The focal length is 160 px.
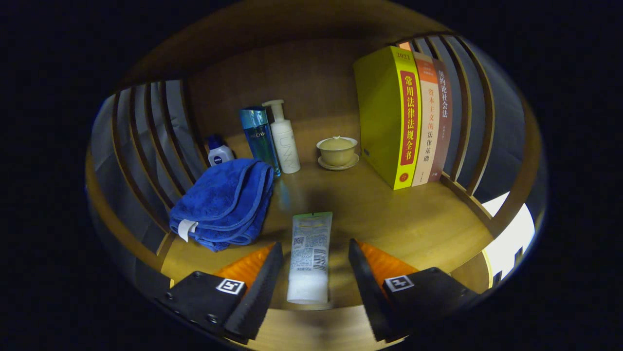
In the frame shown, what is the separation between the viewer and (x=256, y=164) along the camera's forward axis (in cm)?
27.0

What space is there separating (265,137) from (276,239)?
23.6cm

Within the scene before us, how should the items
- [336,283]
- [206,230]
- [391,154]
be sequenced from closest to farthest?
[336,283] → [206,230] → [391,154]

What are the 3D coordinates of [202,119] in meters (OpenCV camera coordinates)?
(-0.320, -0.201, 0.330)

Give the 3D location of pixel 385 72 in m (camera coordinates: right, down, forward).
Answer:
(0.111, -0.200, 0.176)

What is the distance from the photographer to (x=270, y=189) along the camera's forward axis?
288mm

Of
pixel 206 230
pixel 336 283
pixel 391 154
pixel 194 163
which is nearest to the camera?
pixel 336 283

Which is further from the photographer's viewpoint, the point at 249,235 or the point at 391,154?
the point at 391,154

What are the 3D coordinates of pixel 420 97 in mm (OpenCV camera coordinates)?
(162, -150, 171)

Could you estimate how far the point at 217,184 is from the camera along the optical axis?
22.6 centimetres

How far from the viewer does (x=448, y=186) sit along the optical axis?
0.247 m

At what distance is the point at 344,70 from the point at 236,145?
0.359m

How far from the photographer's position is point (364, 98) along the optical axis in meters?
0.297

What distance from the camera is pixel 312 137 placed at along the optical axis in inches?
15.48

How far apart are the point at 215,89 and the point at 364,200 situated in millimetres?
471

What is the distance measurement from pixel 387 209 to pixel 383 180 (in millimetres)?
93

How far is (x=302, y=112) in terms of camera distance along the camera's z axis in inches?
13.93

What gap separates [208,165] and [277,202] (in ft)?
0.918

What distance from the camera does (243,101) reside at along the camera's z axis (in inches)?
12.61

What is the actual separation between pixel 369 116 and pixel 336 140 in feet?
0.326

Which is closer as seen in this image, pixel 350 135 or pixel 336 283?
pixel 336 283

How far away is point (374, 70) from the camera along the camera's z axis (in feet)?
0.663

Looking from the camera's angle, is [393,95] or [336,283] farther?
[393,95]
